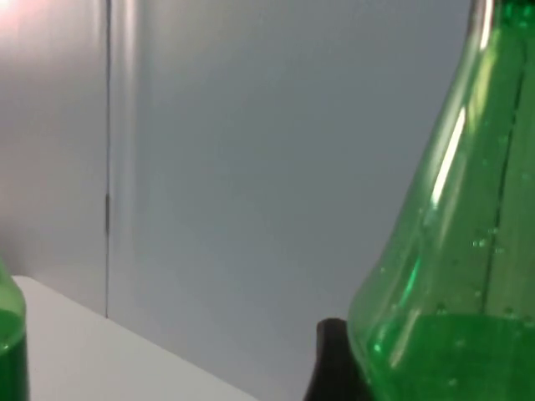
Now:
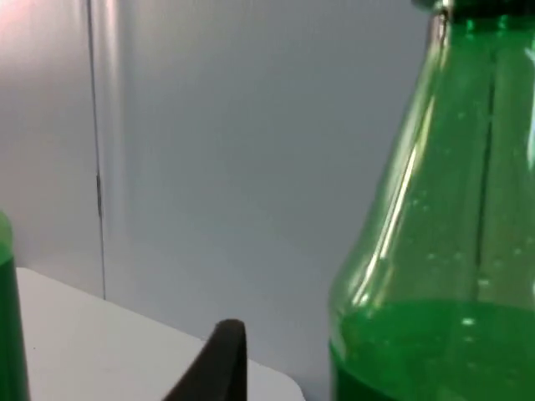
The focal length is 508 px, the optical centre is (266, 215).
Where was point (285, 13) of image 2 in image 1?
[301, 57]
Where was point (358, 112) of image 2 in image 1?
[369, 161]
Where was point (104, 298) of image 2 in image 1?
[107, 316]
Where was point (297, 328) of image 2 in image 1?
[298, 366]
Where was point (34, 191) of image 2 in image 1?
[42, 203]
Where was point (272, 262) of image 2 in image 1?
[277, 298]
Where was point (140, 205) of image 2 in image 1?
[147, 228]
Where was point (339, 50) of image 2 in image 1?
[354, 98]
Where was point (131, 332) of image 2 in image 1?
[132, 354]
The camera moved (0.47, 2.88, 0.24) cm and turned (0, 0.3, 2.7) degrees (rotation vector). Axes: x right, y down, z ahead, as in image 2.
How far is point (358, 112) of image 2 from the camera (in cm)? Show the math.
Match in image 1: (369, 161)
Lens distortion: small
Corrected for the turn = (369, 161) rotated by (0, -0.3, -2.7) degrees = (364, 156)
Shift in y = 156 − 112 = 44 px
Pixels from centre = 156 − 215 = -59 px
Depth = (focal length × move down − pixels from centre × move ahead) / shift = (508 × 2.88 − (-59) × 0.24) / 44 = (1463.04 − (-14.16)) / 44 = 1477.2 / 44 = 33.6 cm
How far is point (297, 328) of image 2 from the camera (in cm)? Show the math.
Match in image 1: (298, 366)
Lens distortion: small
Corrected for the turn = (298, 366) rotated by (0, -0.3, -2.7) degrees = (302, 364)
Shift in y = 364 − 328 = 36 px
Pixels from centre = 364 − 215 = 149 px
Depth = (focal length × move down − pixels from centre × move ahead) / shift = (508 × 2.88 − 149 × 0.24) / 36 = (1463.04 − 35.76) / 36 = 1427.28 / 36 = 39.6 cm
